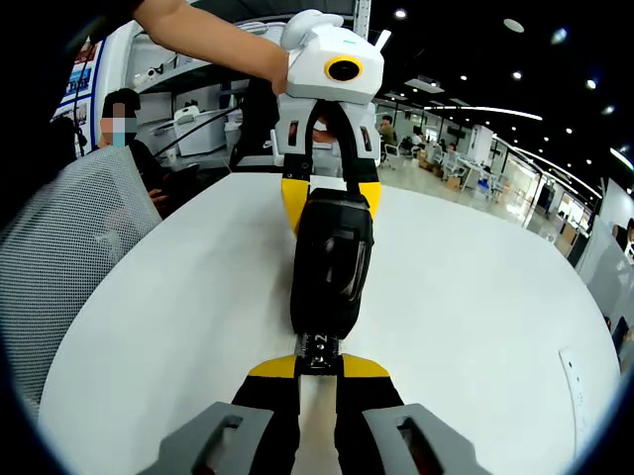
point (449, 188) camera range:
134.6 inches
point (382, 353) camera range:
5.3 inches
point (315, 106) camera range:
5.7 inches
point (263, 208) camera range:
12.2 inches
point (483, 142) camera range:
140.3 inches
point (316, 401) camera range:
4.1 inches
